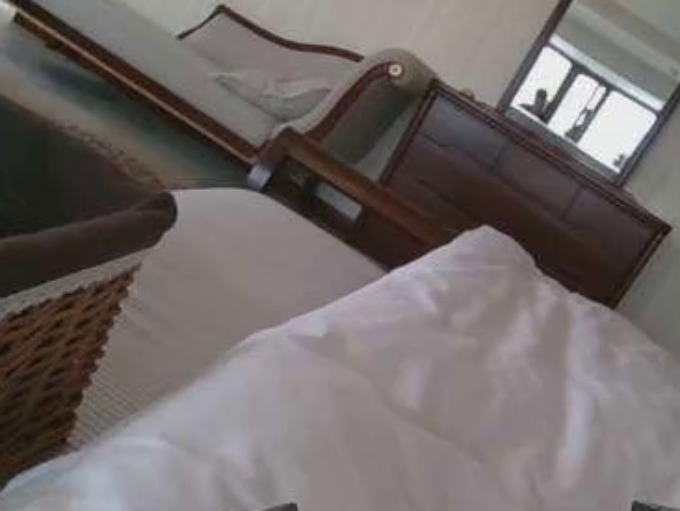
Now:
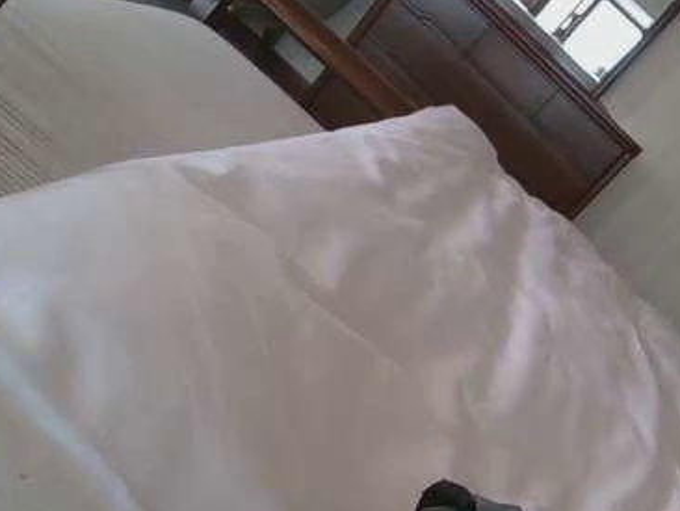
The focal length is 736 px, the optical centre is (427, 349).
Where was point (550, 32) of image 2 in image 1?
[565, 133]
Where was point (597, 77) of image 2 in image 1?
[617, 167]
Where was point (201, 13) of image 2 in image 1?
[257, 185]
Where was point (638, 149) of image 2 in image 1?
[668, 227]
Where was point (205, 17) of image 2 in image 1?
[261, 187]
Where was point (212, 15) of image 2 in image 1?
[267, 185]
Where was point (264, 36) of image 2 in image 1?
[305, 185]
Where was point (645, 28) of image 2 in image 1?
[656, 111]
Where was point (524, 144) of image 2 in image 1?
[559, 240]
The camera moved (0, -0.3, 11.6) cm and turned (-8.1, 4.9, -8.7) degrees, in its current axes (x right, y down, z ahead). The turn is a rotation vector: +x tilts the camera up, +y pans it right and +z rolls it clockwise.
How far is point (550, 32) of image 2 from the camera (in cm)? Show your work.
Match in image 1: (565, 133)
Lens distortion: small
With the camera's turn undone = (565, 133) rotated by (8.1, -4.9, 8.7) degrees = (546, 39)
Parallax in y = 39 - 32 = 7 px, too small to triangulate
Depth ≈ 313.2 cm
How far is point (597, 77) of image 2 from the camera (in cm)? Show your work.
Match in image 1: (617, 167)
Lens distortion: small
With the camera's turn undone = (617, 167) rotated by (8.1, -4.9, 8.7) degrees = (592, 85)
Parallax in y = 85 - 77 = 8 px, too small to triangulate
Depth ≈ 316.2 cm
